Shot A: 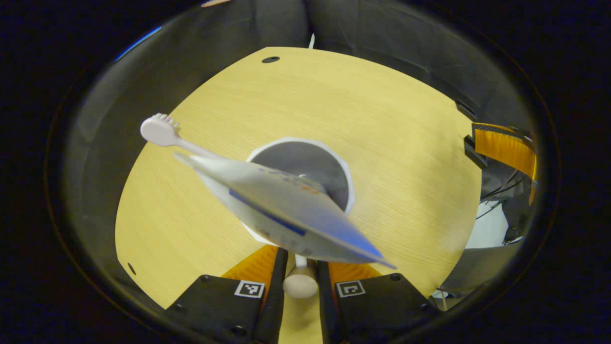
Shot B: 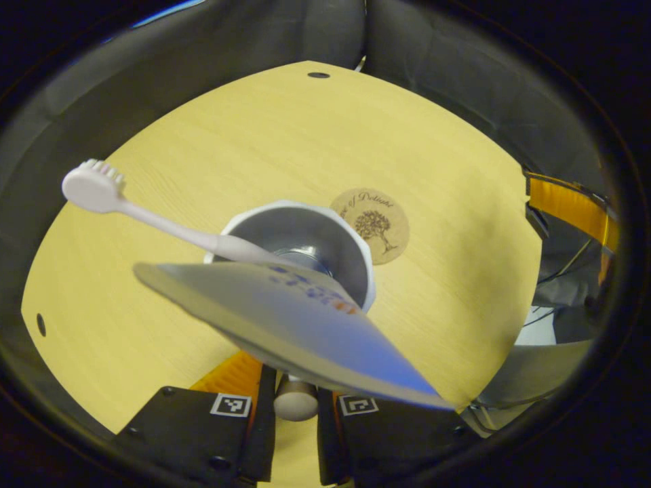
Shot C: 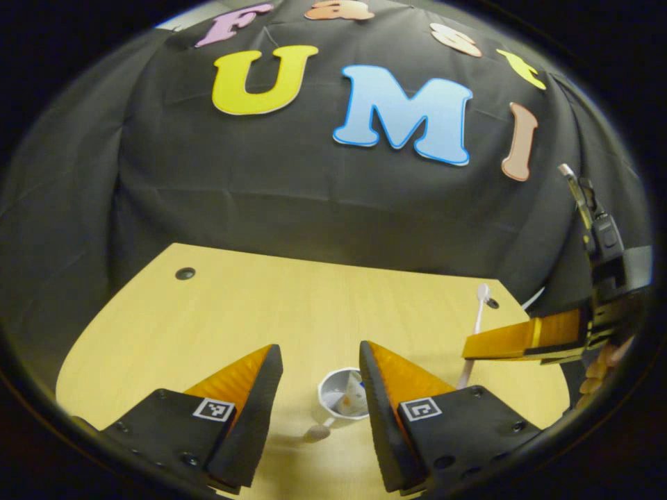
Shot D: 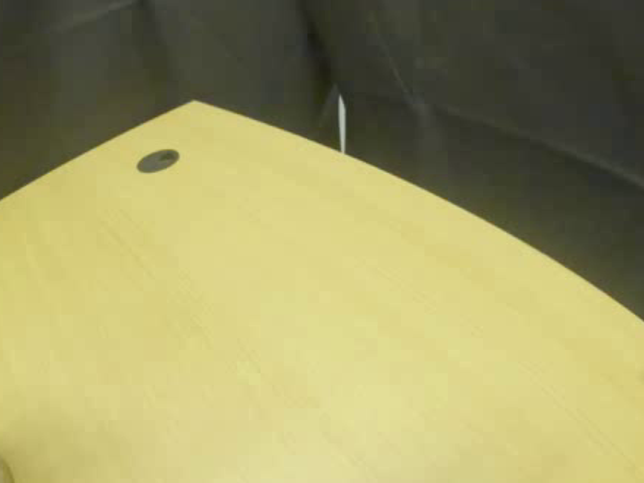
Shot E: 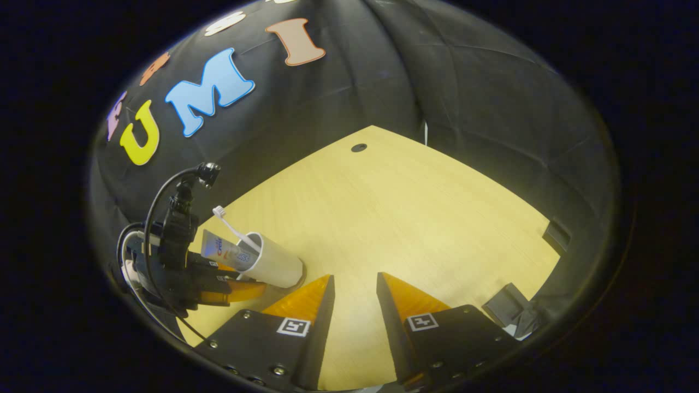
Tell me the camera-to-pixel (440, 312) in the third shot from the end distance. 520mm.
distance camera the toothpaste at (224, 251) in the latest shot 167mm.
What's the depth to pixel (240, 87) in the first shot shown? 324mm.
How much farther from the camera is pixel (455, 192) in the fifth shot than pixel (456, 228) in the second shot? 52mm.
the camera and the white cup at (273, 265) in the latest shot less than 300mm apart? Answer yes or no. Yes.
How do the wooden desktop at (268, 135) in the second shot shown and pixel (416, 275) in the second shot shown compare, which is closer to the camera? Pixel (416, 275) in the second shot shown.
